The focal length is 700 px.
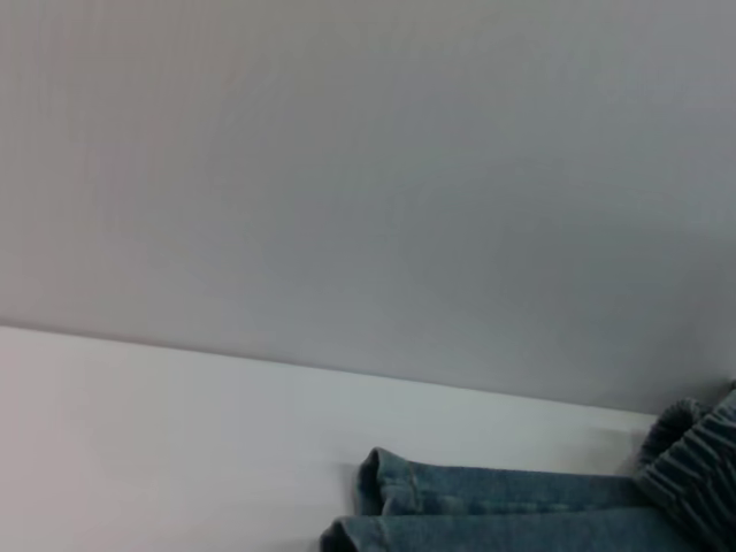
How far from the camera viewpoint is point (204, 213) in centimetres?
30.4

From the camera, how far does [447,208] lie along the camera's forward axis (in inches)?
12.52

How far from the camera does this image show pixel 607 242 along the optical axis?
340mm

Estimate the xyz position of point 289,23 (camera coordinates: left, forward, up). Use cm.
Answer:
(2.7, 26.6, 9.6)

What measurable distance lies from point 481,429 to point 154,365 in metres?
0.162

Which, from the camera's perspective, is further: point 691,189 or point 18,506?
point 691,189

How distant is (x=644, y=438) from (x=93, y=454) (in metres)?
0.285

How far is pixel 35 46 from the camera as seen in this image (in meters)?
0.259

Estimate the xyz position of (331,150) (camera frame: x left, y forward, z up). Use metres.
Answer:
(0.012, 0.295, 0.054)

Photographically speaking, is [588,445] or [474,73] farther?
[588,445]

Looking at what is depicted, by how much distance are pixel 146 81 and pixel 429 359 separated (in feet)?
0.632

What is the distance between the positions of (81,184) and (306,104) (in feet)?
0.323

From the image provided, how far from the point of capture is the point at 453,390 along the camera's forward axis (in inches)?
14.76

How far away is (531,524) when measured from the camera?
0.934 ft

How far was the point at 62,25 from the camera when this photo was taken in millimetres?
257

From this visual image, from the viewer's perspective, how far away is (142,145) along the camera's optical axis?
28.4 centimetres

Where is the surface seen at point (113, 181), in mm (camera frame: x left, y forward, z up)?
(102, 291, 40)

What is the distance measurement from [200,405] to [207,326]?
4.3 centimetres

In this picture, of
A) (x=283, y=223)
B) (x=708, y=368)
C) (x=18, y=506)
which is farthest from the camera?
(x=708, y=368)

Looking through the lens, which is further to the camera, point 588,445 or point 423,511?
point 588,445

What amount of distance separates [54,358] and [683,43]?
0.298 m

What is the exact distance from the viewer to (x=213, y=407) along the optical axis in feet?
1.017

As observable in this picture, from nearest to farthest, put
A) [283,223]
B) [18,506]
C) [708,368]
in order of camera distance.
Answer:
[18,506] < [283,223] < [708,368]
